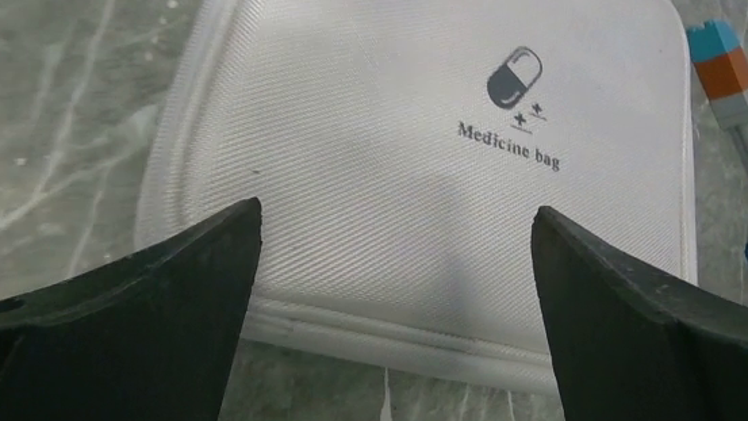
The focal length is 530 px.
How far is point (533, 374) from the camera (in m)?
0.209
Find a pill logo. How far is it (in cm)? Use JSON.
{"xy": [518, 73], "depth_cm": 23.6}
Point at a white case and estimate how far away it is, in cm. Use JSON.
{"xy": [398, 6], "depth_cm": 20.9}
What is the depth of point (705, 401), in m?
0.060
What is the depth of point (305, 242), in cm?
16.7
